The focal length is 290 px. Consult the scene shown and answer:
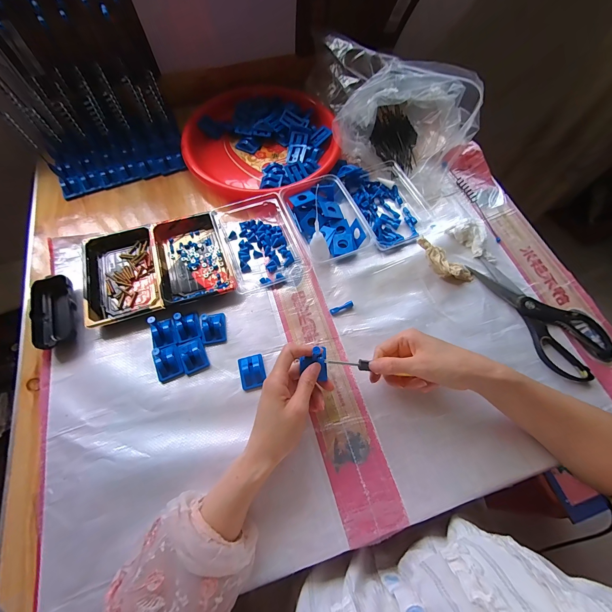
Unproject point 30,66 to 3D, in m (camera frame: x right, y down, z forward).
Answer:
(-0.514, -0.446, 0.543)

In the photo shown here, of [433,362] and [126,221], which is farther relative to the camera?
[126,221]

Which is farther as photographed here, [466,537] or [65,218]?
[65,218]

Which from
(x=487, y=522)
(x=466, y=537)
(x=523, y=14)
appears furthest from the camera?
(x=523, y=14)

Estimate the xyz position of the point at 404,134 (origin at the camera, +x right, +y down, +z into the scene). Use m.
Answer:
(0.198, -0.346, 0.586)

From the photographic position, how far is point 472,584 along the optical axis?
0.812 ft

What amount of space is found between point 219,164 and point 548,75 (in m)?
1.334

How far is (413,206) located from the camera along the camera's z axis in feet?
1.739

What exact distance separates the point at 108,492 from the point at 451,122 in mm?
759

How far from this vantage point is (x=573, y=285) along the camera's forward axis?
1.554ft

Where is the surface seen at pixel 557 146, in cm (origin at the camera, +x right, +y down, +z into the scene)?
(110.6, -70.2, 128.1)

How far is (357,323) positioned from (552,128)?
4.797 ft

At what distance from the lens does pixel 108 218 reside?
1.731ft

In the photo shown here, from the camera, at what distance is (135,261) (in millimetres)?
481

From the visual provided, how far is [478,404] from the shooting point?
373 mm

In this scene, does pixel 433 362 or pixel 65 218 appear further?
pixel 65 218

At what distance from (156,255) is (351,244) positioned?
0.318m

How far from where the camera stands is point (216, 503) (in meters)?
0.296

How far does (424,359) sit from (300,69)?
0.645 metres

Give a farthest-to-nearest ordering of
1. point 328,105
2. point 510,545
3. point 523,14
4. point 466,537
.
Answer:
1. point 523,14
2. point 328,105
3. point 466,537
4. point 510,545

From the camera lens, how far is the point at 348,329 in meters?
0.437

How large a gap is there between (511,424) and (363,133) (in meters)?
0.521

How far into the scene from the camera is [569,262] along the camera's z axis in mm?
1628
